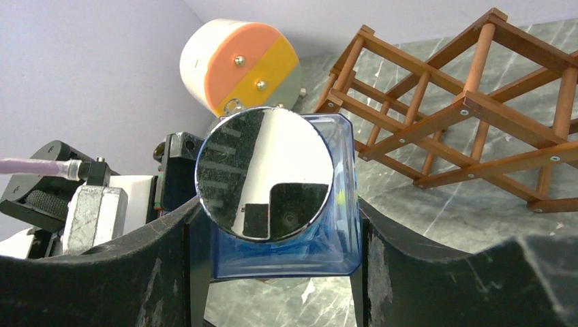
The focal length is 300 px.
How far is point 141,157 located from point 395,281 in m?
0.843

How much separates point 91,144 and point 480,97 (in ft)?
2.561

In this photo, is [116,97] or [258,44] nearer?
[258,44]

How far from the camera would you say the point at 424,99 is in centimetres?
58.4

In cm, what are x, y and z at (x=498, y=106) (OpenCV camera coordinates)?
(19.9, -5.4, 28.6)

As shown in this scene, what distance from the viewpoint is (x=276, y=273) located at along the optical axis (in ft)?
0.370

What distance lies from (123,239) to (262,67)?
59.8 centimetres

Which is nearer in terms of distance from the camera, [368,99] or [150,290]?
[150,290]

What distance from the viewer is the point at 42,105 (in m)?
0.620

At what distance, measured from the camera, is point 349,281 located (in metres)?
0.486

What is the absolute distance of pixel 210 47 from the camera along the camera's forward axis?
1.954 ft

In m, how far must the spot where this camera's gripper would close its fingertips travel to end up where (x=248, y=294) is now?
0.486

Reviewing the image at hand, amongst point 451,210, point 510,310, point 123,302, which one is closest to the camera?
point 510,310

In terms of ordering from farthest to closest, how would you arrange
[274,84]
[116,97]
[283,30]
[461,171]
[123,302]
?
[283,30]
[116,97]
[274,84]
[461,171]
[123,302]

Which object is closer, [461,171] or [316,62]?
[461,171]

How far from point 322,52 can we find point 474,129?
0.460 meters

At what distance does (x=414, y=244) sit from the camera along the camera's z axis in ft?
0.258

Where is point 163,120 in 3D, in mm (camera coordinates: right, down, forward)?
(-370, -116, 831)

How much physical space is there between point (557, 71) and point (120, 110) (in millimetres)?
845

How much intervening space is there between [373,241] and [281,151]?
0.138 ft

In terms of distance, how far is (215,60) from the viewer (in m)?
0.579

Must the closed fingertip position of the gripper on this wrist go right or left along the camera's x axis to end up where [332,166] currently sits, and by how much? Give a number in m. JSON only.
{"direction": "right", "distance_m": 0.019}

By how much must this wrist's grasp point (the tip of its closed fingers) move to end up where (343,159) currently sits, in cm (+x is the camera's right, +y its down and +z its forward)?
(2.6, -2.0, -2.6)

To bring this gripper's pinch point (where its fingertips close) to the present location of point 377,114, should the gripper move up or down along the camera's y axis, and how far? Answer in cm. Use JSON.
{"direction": "up", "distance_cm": 8.1}

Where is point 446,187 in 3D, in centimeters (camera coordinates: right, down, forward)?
(24.9, 4.1, 48.2)

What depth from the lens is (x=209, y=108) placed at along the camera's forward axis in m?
0.625

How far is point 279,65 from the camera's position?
663mm
